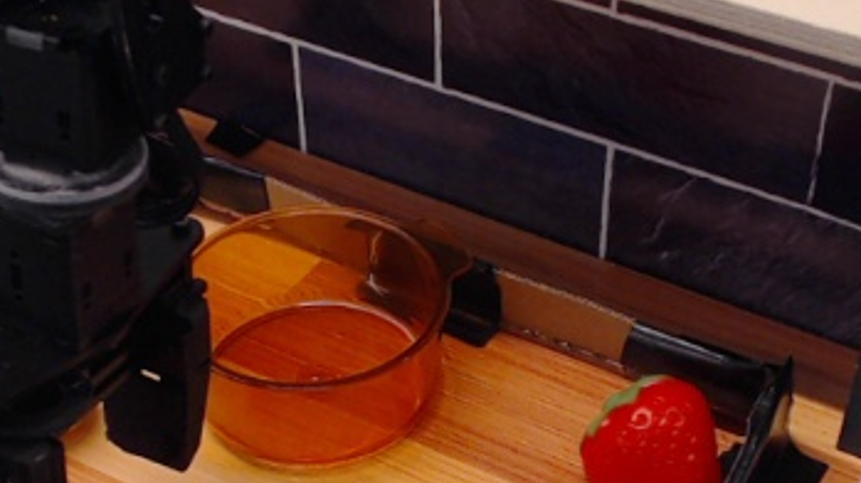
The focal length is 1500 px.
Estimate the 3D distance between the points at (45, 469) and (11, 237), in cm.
5.6
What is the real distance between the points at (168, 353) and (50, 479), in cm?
5.6
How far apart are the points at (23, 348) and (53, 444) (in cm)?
2.4
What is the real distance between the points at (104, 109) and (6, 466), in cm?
8.8
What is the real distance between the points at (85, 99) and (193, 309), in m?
0.091
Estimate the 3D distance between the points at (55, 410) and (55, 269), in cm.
4.2
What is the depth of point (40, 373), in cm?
35.4
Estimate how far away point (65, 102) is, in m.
0.323
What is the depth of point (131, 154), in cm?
34.7
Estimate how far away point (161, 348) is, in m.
0.404
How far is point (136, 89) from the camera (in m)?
0.324
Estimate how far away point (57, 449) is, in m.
0.363
